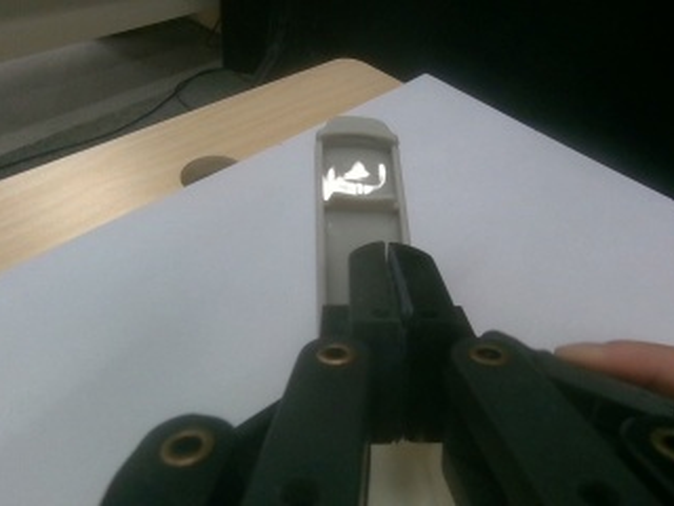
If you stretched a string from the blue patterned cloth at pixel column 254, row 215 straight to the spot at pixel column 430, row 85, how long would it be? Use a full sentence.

I can't spot any blue patterned cloth.

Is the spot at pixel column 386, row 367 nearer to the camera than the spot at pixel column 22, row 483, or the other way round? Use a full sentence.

Between the spot at pixel column 22, row 483 and the spot at pixel column 386, row 367, the one closer to the camera is the spot at pixel column 386, row 367.

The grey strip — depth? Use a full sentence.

In camera coordinates, the grey strip has a depth of 181 millimetres.

